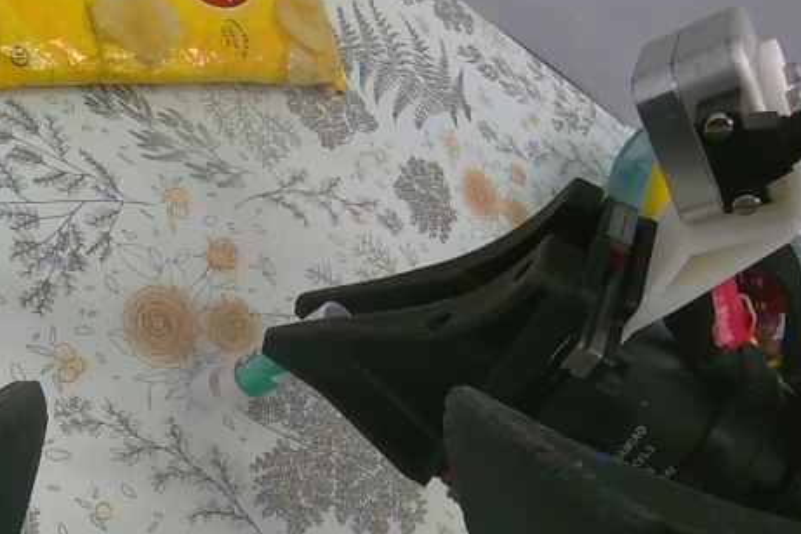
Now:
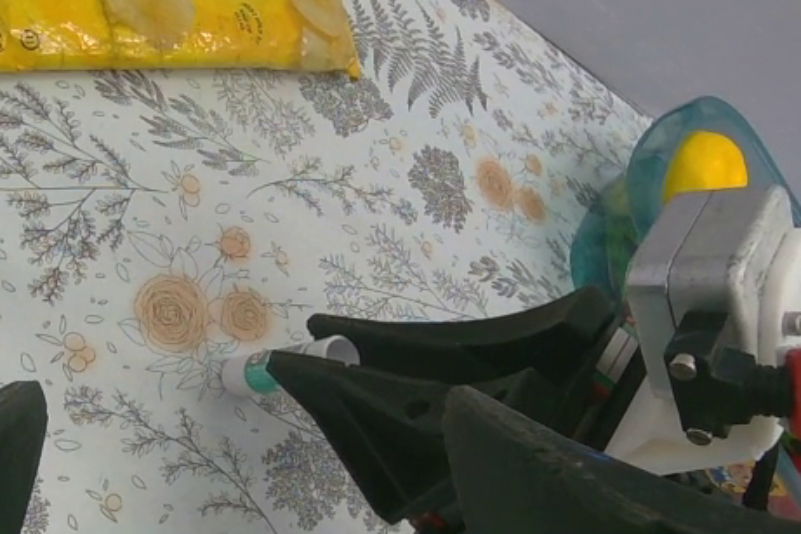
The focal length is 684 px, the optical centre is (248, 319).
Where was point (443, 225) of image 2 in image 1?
[429, 235]
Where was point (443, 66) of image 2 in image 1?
[428, 79]
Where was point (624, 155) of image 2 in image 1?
[607, 165]
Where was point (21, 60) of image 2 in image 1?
[11, 76]
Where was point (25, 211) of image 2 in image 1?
[15, 224]
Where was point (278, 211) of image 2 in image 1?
[265, 222]
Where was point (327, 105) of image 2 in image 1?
[313, 118]
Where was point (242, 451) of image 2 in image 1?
[230, 459]
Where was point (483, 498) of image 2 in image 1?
on the gripper
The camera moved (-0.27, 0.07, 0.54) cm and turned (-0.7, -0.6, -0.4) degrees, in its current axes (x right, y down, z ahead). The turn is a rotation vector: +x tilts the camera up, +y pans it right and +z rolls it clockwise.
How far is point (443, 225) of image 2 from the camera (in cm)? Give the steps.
In image 1: (429, 235)
Lens distortion: small
Without the rotation = (429, 235) rotated by (0.7, 0.6, 0.4) degrees = (438, 228)
Parallax in x = 438 - 443 = -5 px, too small to triangulate
Depth ≈ 45.4 cm
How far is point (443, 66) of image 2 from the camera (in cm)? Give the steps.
In image 1: (428, 79)
Lens distortion: small
Without the rotation = (428, 79) rotated by (0.7, 0.6, 0.4) degrees = (438, 70)
Parallax in x = 438 - 443 = -5 px, too small to triangulate
Depth ≈ 50.0 cm
